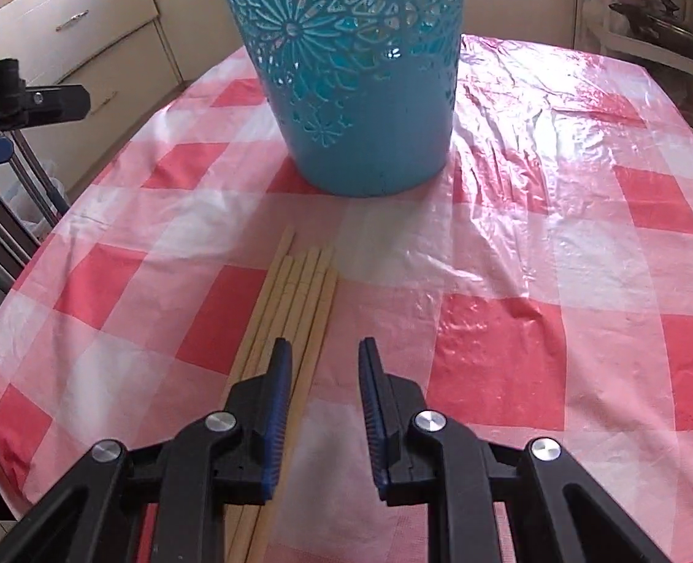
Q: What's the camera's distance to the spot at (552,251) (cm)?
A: That's 16.2 centimetres.
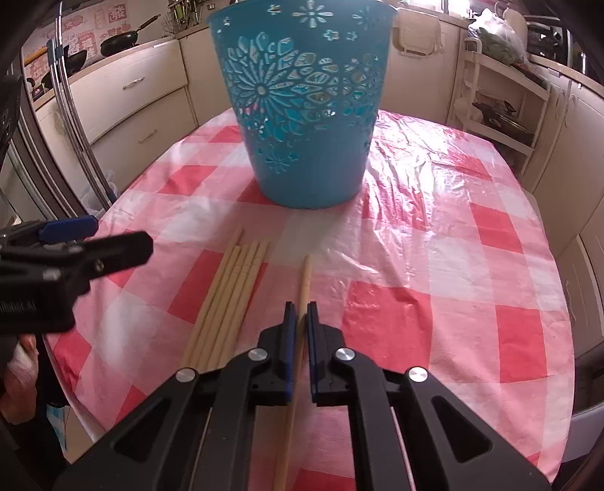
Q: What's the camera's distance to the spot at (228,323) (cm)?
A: That's 12.7 centimetres.
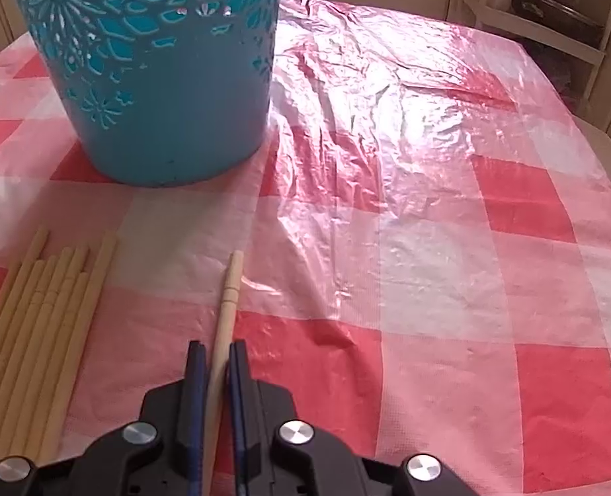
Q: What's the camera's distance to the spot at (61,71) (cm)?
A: That's 12.8 centimetres.
